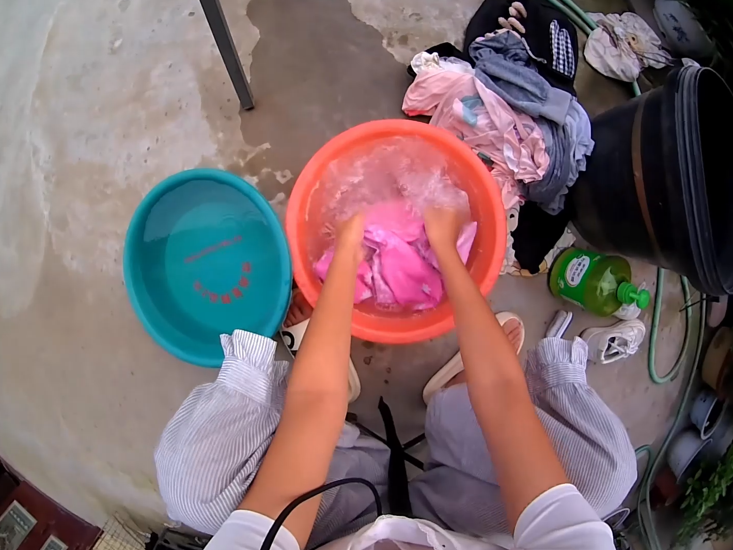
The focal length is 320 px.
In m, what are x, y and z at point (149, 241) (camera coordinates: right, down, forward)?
(-0.442, -0.065, 0.537)

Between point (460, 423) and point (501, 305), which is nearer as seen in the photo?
point (460, 423)

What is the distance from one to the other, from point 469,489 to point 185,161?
798mm

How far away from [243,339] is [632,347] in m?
0.826

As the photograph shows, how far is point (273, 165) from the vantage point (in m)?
0.599

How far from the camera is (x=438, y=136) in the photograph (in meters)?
0.475

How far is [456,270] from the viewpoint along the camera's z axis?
422 mm

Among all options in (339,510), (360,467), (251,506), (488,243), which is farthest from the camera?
(488,243)

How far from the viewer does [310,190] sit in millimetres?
507

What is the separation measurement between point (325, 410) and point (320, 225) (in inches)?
12.35

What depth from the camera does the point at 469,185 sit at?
1.668 feet

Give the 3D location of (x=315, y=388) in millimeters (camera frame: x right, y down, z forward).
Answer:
(-52, 119, 316)

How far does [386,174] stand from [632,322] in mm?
738

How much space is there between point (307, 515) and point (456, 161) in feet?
1.744

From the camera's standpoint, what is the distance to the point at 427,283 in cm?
52.5

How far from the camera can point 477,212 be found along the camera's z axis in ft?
1.731

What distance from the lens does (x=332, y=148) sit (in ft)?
1.574

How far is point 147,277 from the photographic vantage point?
21.24 inches

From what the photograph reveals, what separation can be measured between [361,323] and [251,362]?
249 millimetres

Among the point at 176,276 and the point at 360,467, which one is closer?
the point at 360,467

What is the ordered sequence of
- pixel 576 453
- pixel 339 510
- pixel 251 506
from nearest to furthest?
pixel 251 506 < pixel 576 453 < pixel 339 510

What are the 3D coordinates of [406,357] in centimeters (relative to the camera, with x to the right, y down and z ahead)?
(8.6, 17.4, 65.7)

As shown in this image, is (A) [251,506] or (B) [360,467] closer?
(A) [251,506]
